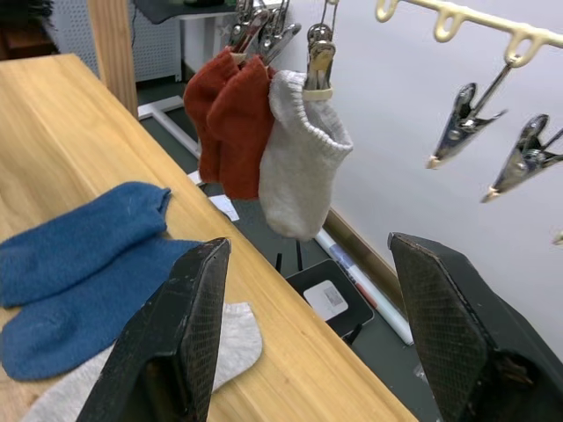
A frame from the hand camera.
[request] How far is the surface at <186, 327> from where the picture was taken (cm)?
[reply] 6.4 cm.
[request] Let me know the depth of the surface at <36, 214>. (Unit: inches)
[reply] 14.6 in.
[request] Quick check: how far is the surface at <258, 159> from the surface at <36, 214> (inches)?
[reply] 9.8 in.
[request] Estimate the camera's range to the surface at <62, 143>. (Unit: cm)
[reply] 45.2 cm.
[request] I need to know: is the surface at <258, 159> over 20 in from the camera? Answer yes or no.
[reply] No.
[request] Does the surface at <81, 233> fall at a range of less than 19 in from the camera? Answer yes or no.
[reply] Yes.
